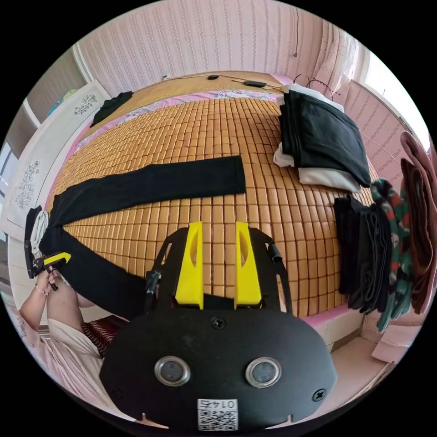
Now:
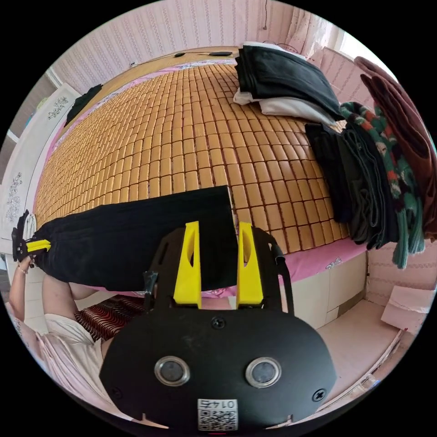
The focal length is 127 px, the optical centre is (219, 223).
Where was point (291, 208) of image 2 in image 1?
[308, 284]
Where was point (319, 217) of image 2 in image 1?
[327, 290]
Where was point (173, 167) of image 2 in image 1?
[214, 235]
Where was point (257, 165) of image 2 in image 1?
[288, 244]
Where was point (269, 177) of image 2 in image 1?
[296, 257]
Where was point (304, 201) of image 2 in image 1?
[319, 277]
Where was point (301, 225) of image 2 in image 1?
[312, 297]
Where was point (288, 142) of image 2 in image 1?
[317, 218]
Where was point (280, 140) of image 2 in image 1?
[311, 217]
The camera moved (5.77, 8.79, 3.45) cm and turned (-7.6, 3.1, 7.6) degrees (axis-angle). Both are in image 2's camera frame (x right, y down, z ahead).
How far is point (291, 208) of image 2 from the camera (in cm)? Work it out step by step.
In image 1: (308, 284)
Lens distortion: too large to triangulate
Depth ≈ 17.6 cm
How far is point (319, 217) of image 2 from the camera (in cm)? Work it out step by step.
In image 1: (327, 290)
Lens distortion: too large to triangulate
Depth ≈ 17.0 cm
